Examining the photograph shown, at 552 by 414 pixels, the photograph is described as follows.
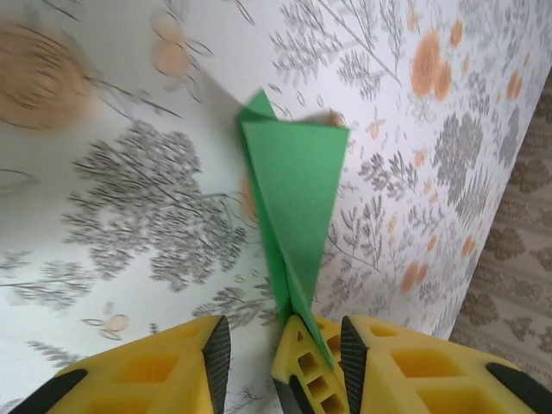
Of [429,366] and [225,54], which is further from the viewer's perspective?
[225,54]

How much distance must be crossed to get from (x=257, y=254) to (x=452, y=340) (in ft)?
2.26

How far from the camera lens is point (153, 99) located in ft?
0.39

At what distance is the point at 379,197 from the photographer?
261 mm

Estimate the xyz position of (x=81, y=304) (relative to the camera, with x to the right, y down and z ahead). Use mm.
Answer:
(-71, 35, 119)

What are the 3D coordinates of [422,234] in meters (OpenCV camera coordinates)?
(0.153, 0.028, 0.357)

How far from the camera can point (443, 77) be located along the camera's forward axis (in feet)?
0.93

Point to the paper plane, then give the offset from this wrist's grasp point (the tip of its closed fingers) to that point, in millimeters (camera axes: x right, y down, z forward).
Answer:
(295, 191), offset (7, -43, 87)

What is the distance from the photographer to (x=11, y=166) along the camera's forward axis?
3.71 inches

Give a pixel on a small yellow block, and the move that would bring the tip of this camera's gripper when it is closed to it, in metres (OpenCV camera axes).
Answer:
(304, 366), offset (0.012, 0.056, 0.096)

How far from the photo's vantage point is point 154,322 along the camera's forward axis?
0.14m

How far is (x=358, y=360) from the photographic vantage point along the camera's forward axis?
0.247 ft

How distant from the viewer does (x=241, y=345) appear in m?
0.19

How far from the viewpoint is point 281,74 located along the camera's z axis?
15.5cm

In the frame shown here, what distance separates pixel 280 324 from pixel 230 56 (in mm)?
159

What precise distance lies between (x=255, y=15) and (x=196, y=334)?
0.12m

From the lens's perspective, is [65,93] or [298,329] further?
[298,329]

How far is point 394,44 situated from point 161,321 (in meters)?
0.21

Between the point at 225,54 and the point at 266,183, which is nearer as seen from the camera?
the point at 225,54
